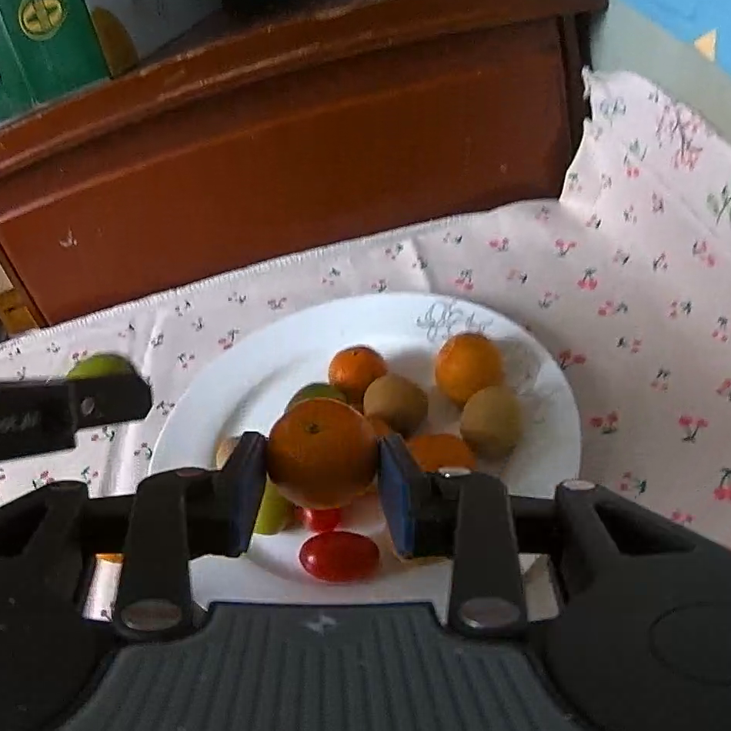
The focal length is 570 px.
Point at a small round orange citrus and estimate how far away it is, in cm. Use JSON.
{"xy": [355, 365], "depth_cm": 27.6}
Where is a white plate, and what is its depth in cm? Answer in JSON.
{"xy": [248, 386], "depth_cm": 31.2}
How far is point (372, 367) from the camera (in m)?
0.276
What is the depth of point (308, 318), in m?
0.337
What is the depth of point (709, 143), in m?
0.223
